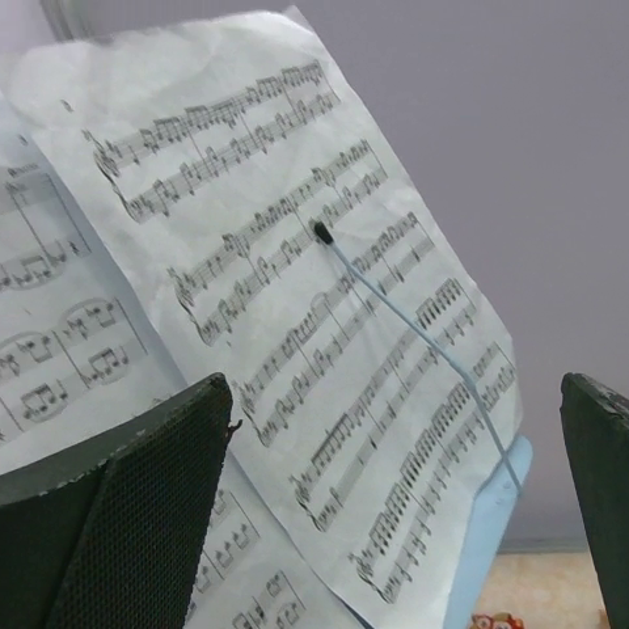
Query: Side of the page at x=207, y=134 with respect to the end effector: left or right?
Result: Left
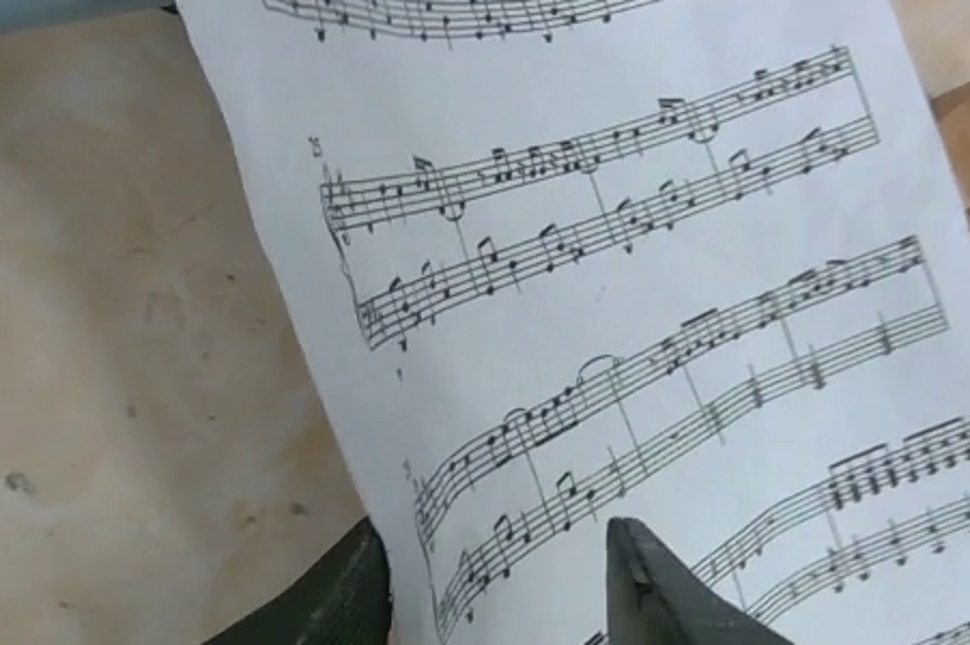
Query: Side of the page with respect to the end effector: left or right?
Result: Right
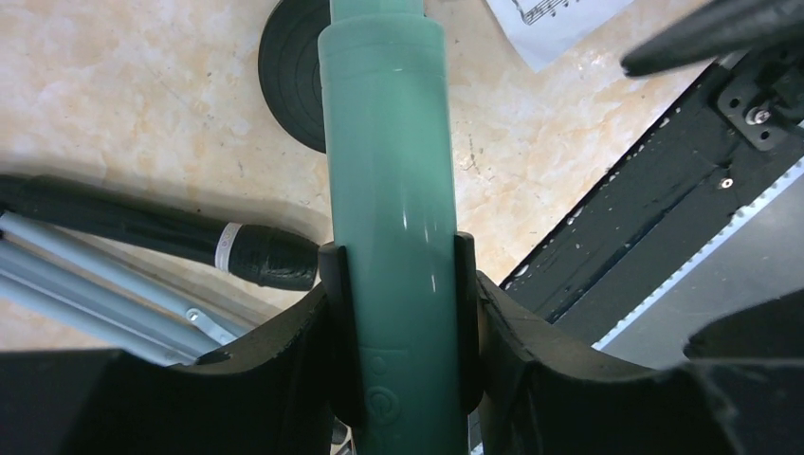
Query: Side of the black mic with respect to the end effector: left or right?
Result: Left
